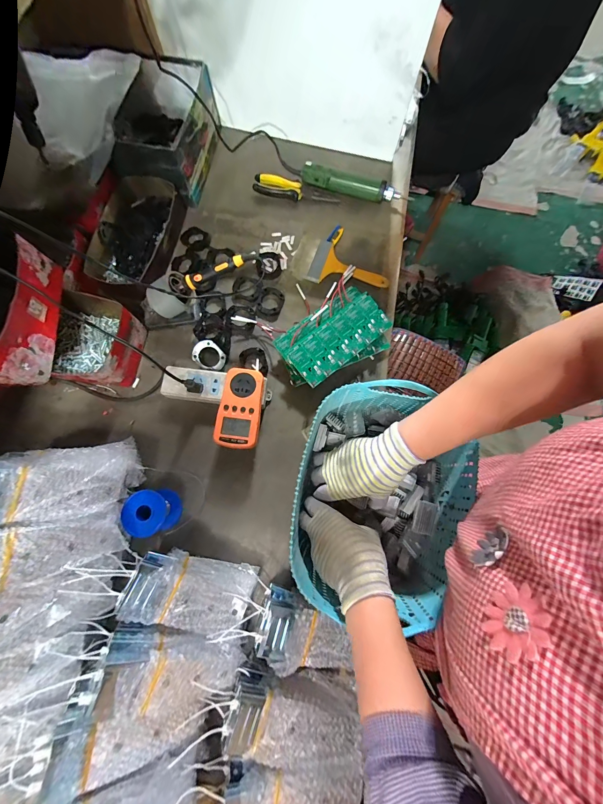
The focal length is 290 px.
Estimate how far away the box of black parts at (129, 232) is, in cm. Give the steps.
Edges: (156, 179), (115, 285)
Physical size parallel to the image plane: about 22.4 cm
Size in pixels = sqrt((156 - 115)^2 + (285 - 179)^2) = 114 px
Depth = focal length * physical size / size in pixels = 290 * 22.4 / 114 = 57.0 cm
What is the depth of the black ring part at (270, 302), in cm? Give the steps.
Edges: (276, 288), (263, 319)
Physical size parallel to the image plane: about 6.8 cm
Size in pixels = sqrt((276 - 263)^2 + (319 - 288)^2) = 34 px
Depth = focal length * physical size / size in pixels = 290 * 6.8 / 34 = 58.0 cm
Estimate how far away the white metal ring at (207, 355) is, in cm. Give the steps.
Edges: (191, 355), (227, 356)
Physical size parallel to the image plane: about 6.4 cm
Size in pixels = sqrt((227 - 191)^2 + (356 - 355)^2) = 36 px
Depth = focal length * physical size / size in pixels = 290 * 6.4 / 36 = 51.6 cm
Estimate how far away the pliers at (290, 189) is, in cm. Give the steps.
Edges: (252, 184), (338, 201)
Physical size parallel to the image plane: about 18.9 cm
Size in pixels = sqrt((338 - 252)^2 + (201 - 184)^2) = 88 px
Depth = focal length * physical size / size in pixels = 290 * 18.9 / 88 = 62.3 cm
